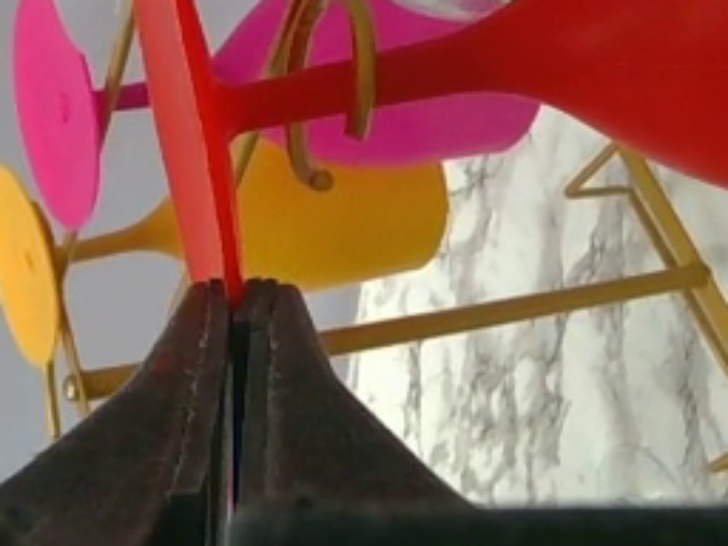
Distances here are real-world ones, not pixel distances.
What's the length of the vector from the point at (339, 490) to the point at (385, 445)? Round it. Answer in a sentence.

The 3D distance between the point at (339, 490) and the point at (385, 445) comes to 0.01m.

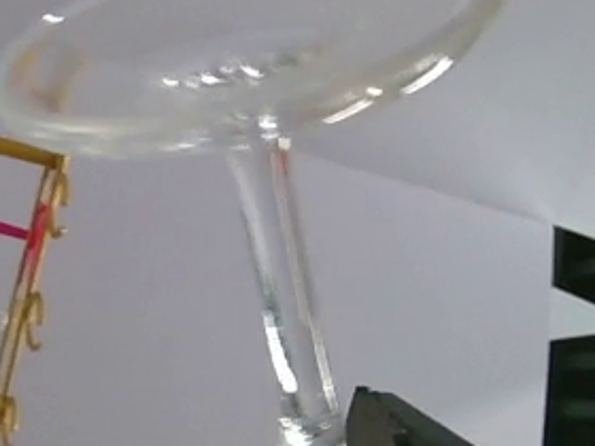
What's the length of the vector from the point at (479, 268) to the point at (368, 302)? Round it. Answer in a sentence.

The 3D distance between the point at (479, 268) and the point at (368, 302) comes to 0.15m.

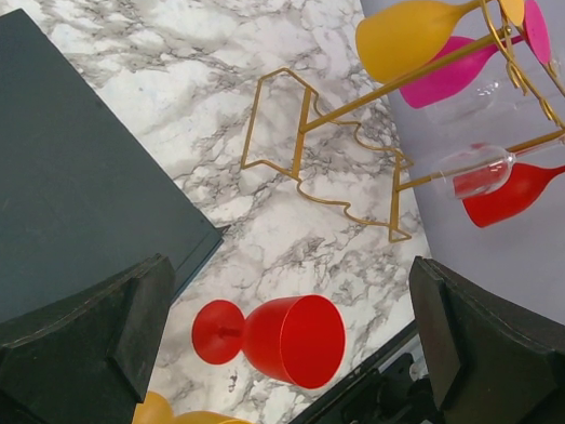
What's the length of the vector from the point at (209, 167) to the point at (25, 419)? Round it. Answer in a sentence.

The 3D distance between the point at (209, 167) and the point at (25, 419) comes to 0.48m.

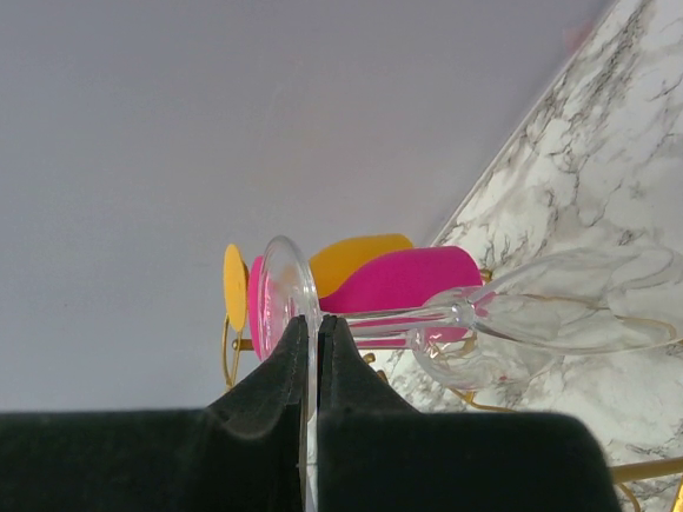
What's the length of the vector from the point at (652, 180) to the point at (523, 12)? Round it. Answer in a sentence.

The 3D distance between the point at (652, 180) and the point at (523, 12) comes to 0.20m.

